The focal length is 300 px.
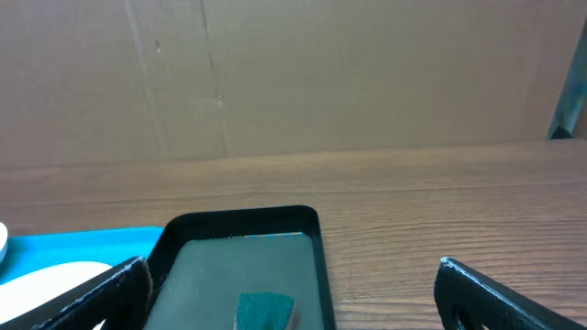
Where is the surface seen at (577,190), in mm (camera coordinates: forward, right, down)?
(437, 424, 39)

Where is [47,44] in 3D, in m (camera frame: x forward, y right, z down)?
(0.562, -0.465, -0.228)

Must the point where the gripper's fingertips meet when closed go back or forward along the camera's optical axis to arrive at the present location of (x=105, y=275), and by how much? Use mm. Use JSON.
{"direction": "back", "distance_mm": 18}

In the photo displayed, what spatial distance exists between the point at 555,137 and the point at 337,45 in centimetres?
48.9

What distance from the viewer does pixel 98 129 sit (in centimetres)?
63.0

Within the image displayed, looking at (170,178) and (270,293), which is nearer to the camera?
(270,293)

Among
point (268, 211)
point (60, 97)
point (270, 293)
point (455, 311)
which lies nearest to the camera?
point (455, 311)

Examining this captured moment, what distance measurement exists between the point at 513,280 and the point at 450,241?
71mm

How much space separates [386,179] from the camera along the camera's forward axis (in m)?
0.51

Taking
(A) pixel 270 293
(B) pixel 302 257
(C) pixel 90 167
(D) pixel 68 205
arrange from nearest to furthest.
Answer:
(A) pixel 270 293 → (B) pixel 302 257 → (D) pixel 68 205 → (C) pixel 90 167

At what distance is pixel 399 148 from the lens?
0.62 meters

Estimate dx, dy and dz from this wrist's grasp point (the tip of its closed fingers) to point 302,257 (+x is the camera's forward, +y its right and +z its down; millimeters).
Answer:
(260, 14, 77)

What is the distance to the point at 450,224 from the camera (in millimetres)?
388

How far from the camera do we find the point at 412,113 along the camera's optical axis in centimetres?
59.3

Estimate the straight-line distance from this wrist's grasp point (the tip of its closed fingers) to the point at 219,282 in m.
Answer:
0.26

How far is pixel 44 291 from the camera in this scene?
323 millimetres

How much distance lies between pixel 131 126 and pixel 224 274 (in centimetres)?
43.8

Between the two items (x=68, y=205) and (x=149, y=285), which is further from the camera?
(x=68, y=205)

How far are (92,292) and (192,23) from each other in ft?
1.85

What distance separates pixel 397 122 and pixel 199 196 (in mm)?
408

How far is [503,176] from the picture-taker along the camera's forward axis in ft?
1.61

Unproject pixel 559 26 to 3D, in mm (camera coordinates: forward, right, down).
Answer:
(520, 472, -243)

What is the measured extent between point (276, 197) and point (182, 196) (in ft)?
0.54

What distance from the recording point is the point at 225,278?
333mm

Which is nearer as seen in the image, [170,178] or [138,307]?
[138,307]

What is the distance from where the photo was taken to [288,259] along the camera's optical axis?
352 mm

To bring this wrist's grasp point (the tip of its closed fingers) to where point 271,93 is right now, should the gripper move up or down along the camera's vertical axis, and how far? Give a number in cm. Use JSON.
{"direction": "up", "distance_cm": 17.2}
